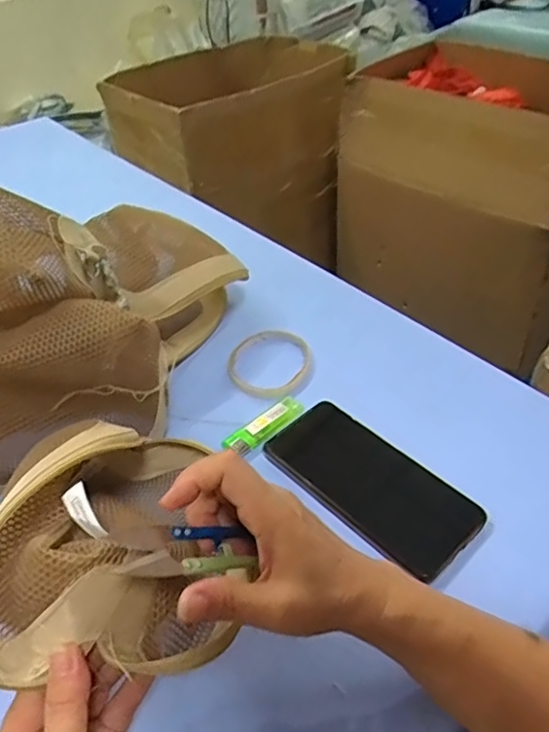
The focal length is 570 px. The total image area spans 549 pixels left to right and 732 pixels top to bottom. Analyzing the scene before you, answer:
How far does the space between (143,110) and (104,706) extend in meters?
1.339

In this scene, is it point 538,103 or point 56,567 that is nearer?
point 56,567

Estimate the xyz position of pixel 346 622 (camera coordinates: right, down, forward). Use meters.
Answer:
(0.038, 0.136, 0.303)

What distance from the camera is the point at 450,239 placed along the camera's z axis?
1.298 meters

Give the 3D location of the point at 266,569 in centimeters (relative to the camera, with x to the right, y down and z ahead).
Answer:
(-0.4, 10.5, 29.4)

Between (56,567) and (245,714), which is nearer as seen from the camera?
(56,567)

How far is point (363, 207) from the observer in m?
1.480

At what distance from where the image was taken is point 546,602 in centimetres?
49.5

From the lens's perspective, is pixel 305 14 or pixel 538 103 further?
pixel 305 14

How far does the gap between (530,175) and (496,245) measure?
15.3 cm

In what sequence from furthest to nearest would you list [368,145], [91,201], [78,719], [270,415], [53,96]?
[53,96] → [368,145] → [91,201] → [270,415] → [78,719]

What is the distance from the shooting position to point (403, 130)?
135.8 cm

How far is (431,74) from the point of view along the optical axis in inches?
65.41

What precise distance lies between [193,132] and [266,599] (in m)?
1.385

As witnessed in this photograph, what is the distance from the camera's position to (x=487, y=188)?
128.6 centimetres

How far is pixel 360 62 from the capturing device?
8.543 feet

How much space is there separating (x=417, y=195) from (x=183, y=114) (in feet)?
1.854

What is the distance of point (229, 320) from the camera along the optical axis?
2.137ft

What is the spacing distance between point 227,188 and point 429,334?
114.5cm

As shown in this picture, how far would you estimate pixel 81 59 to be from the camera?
2.023 metres

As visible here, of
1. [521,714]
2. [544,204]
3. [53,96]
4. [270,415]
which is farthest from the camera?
[53,96]

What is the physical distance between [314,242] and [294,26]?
108.6 centimetres

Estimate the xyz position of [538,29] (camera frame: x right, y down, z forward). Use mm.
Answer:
(606, -771, 1314)
